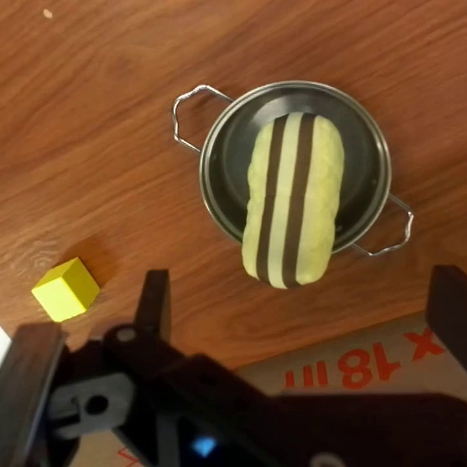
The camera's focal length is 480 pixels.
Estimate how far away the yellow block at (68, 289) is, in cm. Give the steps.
True size: about 3.9 cm
Opposite edges: (43, 308), (90, 274)
Size in the image = sqrt((90 - 43)^2 + (308 - 274)^2) = 58 px
Depth = focal length * true size / size in the image = 480 * 3.9 / 58 = 32.3 cm
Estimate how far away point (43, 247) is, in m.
0.349
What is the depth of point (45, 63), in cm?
28.7
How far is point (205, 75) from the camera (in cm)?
27.1
